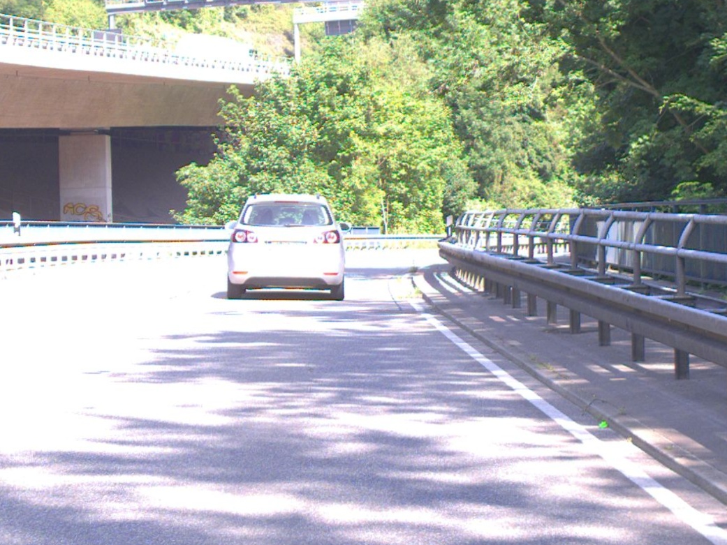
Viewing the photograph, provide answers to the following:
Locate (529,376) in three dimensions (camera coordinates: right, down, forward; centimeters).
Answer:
(132, 83, 1924)

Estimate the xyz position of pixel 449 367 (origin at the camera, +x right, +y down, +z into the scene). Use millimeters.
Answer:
(727, 794, 20270)

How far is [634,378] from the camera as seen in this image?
708 inches

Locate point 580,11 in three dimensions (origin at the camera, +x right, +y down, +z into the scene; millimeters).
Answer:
(4158, -4957, 45795)

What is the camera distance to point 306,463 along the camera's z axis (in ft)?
42.8

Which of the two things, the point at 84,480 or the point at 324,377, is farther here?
the point at 324,377

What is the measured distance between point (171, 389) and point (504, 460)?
16.9 ft

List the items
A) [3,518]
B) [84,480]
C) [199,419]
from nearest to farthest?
[3,518] → [84,480] → [199,419]

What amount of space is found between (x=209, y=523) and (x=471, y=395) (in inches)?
274

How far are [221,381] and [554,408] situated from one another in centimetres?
335

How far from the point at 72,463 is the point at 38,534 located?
2.67 m

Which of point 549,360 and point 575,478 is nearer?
point 575,478

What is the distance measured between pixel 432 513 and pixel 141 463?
2.58 metres

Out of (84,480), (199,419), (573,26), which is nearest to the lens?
(84,480)

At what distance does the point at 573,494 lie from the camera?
1185 centimetres

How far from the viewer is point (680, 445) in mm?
13588

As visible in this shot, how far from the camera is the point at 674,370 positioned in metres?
18.6

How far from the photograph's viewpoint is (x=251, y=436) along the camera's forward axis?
14.7 m

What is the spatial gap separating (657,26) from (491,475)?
3486 cm

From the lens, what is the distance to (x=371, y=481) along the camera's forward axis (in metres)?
12.4

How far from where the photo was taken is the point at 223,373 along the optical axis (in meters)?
19.6

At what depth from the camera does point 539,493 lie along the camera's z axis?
467 inches
